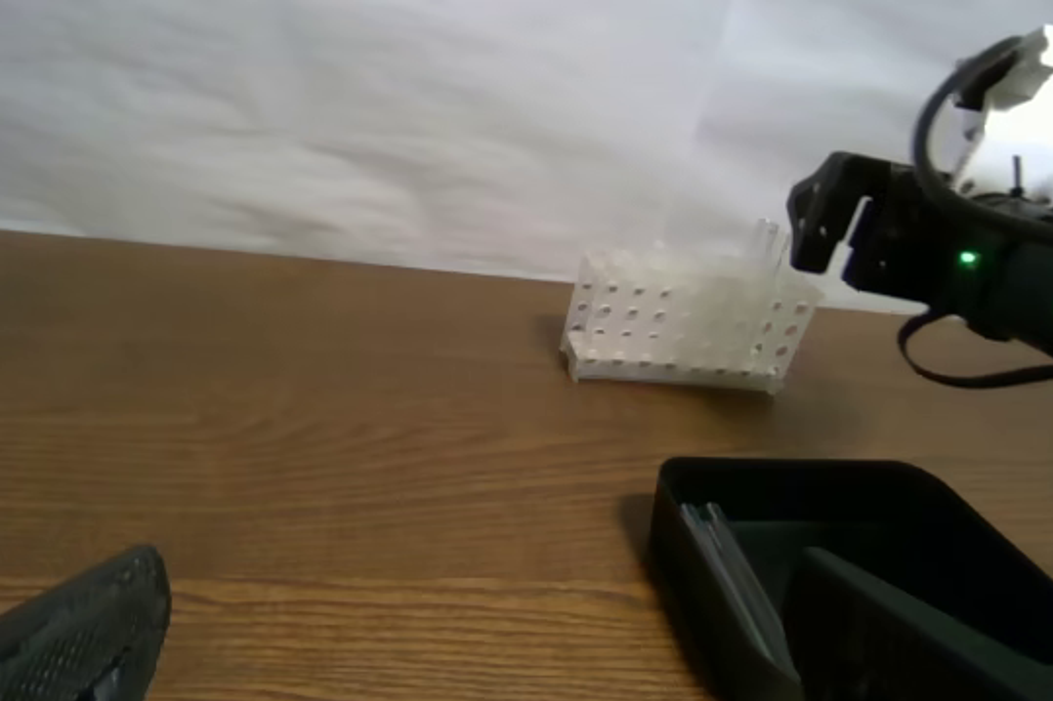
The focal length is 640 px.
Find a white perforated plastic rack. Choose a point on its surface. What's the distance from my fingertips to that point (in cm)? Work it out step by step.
Where the fingertips would meet: pixel (472, 587), depth ≈ 9.6 cm
White perforated plastic rack: pixel (690, 321), depth ≈ 48.9 cm
Ahead = object depth − fingertip depth = 48.9 − 9.6 = 39.3 cm
Right of the fingertips ≈ 17.0 cm
Down from the fingertips ≈ -6.0 cm
Straight-line distance = √(ahead² + right² + down²) = √(39.3² + 17.0² + (-6.0)²) = 43.2 cm
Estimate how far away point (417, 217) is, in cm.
62.4
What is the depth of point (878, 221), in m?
0.33
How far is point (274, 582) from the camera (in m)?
0.30
